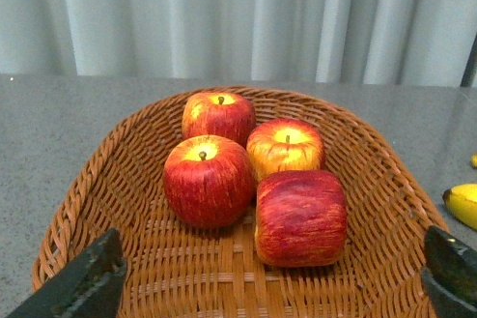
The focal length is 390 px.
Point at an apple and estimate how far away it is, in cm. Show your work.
Location: (300, 232)
Edges: (300, 171), (300, 266)
Size in pixels = 266 - 171 = 95 px
True size: about 6.3 cm
Depth = focal length * true size / size in pixels = 390 * 6.3 / 95 = 25.9 cm
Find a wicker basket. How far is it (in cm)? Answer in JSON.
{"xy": [206, 310], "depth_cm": 24.7}
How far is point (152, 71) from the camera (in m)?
0.68
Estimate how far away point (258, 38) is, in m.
0.62
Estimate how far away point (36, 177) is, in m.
0.39
